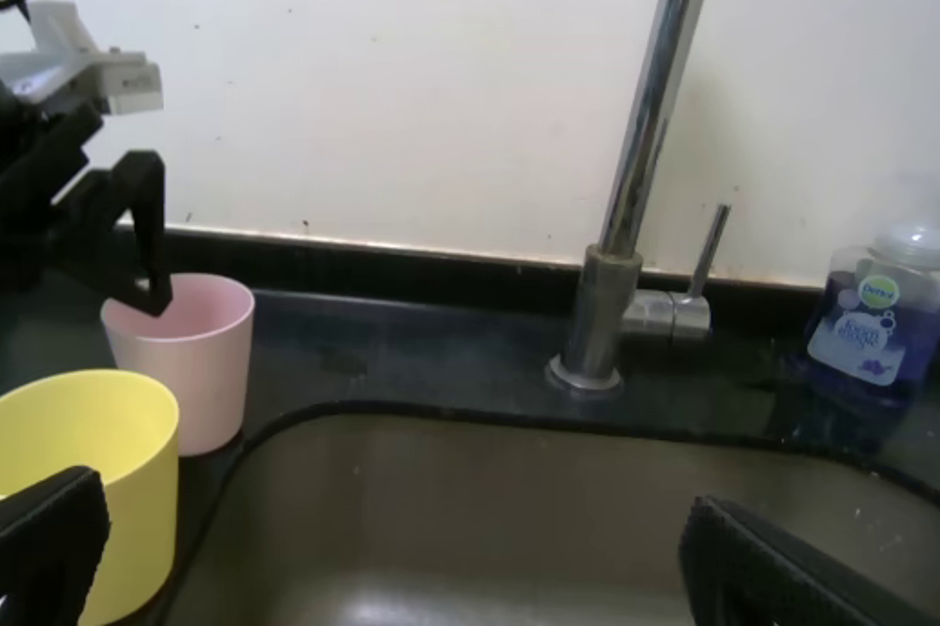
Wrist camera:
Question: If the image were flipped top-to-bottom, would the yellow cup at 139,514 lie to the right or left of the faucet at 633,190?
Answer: Left.

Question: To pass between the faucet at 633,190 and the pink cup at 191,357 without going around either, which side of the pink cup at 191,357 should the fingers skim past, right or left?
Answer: Right.

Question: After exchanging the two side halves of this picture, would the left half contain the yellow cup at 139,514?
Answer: No.

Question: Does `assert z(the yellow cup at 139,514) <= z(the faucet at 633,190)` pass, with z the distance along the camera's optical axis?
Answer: Yes.

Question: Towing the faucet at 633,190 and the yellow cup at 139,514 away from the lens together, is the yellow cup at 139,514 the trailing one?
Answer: Yes.

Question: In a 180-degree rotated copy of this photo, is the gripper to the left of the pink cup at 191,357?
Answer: Yes.

